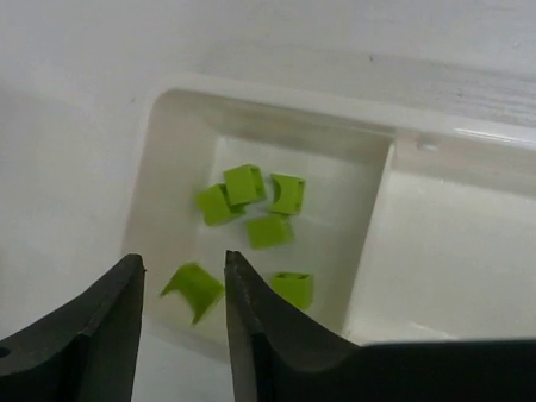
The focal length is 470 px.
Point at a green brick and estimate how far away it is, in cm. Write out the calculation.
Location: (267, 231)
Edges: (248, 236), (289, 225)
Span in the image = √((289 − 248)² + (236 − 225)²) = 42 px
Actual span ≈ 1.9 cm
Distance from the camera = focal length × actual span / span in the image = 470 × 1.9 / 42 = 21.3 cm
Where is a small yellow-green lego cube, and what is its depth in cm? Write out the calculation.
Location: (243, 181)
Edges: (240, 167), (248, 203)
Span in the image = √((248 − 240)² + (203 − 167)²) = 37 px
Actual span ≈ 1.6 cm
Distance from the camera = focal length × actual span / span in the image = 470 × 1.6 / 37 = 20.3 cm
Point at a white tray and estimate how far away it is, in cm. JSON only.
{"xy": [437, 225], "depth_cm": 19.2}
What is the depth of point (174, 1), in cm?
24.2
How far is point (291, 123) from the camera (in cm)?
17.9
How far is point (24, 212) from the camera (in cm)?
28.0
